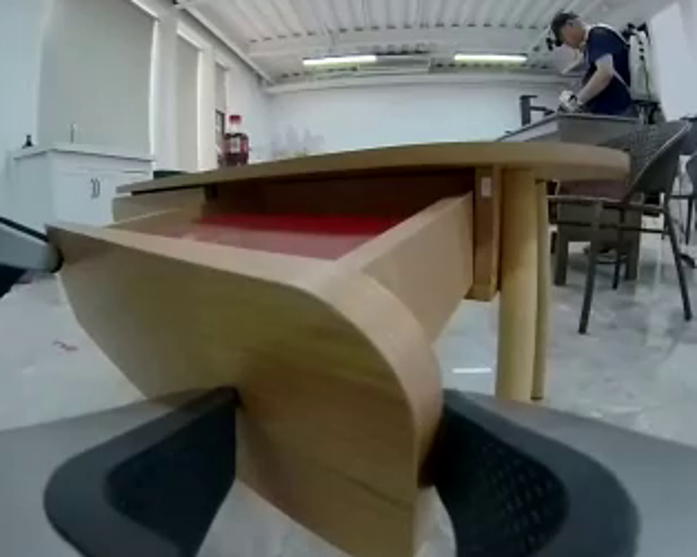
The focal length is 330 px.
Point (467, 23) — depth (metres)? The z-distance from the camera to point (467, 23) is 3.958 metres.
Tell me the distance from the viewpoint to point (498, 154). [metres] Point (498, 154) has a depth from the camera of 0.217 metres.
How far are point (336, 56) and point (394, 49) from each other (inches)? Going straight from point (336, 56) to point (394, 49) covers 37.6 inches.
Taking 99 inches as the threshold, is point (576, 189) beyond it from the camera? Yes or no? No
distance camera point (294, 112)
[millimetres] Point (294, 112) sits 5041 millimetres from the camera.
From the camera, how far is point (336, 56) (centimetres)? Seen from the camera, point (336, 56) lies at a depth of 453.9 centimetres.
